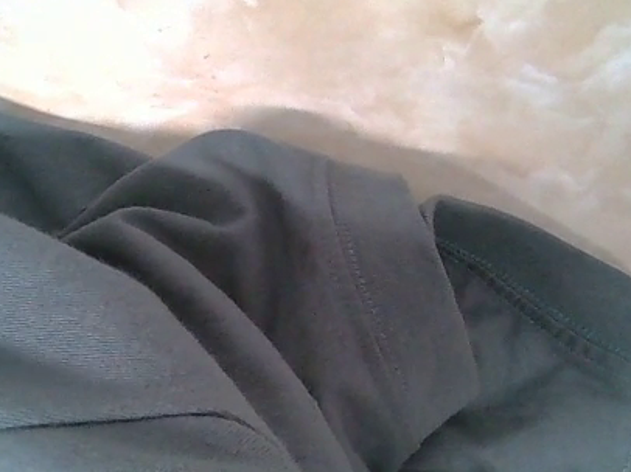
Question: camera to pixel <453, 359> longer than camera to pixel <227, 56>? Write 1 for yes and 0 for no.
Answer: 0

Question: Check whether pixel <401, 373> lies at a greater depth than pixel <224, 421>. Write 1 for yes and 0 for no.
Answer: 1

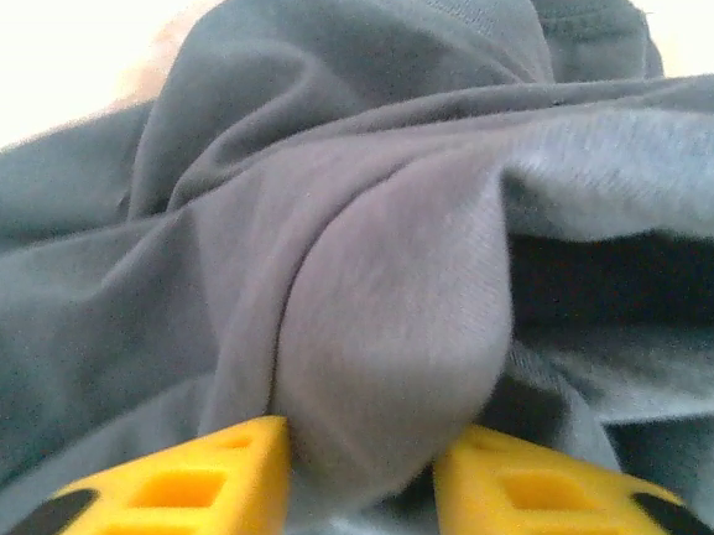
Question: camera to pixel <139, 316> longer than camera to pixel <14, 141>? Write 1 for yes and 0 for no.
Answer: 0

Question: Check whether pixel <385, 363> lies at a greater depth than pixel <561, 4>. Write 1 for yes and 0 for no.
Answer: 0

